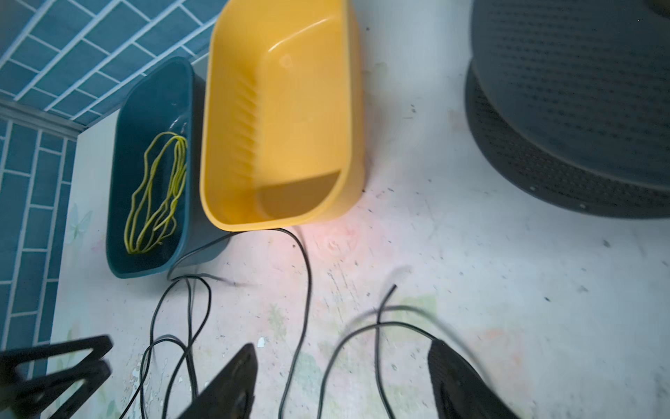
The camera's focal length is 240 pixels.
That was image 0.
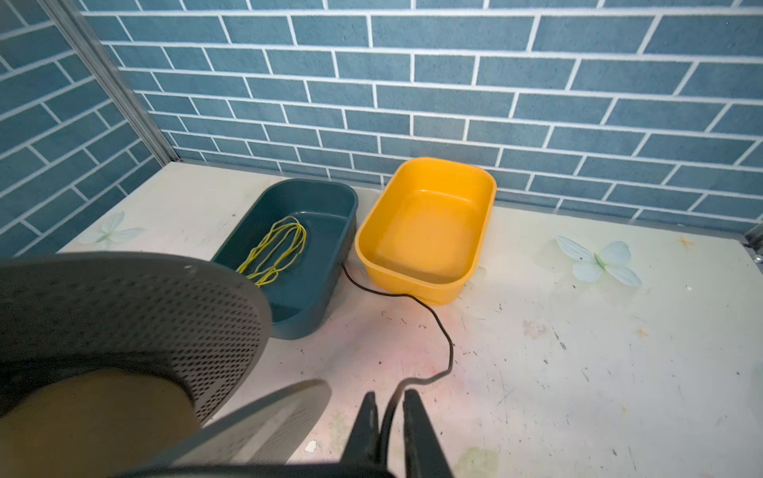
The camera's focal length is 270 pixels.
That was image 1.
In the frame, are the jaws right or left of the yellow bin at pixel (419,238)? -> left
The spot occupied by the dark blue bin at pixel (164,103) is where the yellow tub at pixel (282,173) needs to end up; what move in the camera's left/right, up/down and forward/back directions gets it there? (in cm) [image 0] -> 19.5 centimetres left, then 11.1 centimetres up, then 7.4 centimetres forward
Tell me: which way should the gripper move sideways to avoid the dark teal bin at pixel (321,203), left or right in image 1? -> right
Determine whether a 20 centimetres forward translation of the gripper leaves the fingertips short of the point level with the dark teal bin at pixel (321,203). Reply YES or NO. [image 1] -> YES
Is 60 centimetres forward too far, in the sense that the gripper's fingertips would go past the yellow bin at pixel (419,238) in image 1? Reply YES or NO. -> YES
